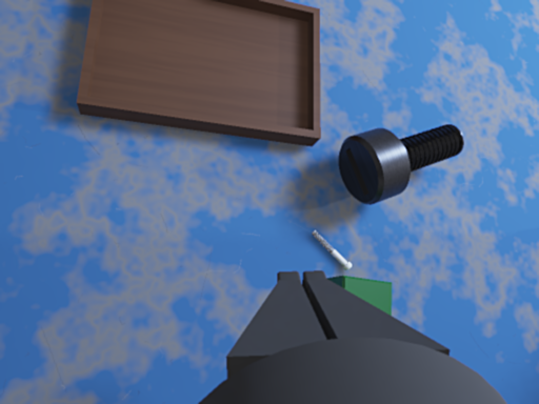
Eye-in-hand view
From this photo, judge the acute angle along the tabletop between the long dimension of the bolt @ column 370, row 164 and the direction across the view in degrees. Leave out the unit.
22
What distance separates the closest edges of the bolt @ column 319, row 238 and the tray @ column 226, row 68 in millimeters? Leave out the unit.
49
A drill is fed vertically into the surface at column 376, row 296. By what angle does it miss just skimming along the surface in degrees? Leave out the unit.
90
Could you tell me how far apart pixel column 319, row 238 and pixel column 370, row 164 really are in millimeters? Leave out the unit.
47
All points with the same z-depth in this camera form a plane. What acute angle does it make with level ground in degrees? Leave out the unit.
22
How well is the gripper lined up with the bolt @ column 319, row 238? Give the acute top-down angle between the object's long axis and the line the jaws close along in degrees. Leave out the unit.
44
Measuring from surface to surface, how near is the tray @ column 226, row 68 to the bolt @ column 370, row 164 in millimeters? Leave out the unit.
12
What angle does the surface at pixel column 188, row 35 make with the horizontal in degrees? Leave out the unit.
0
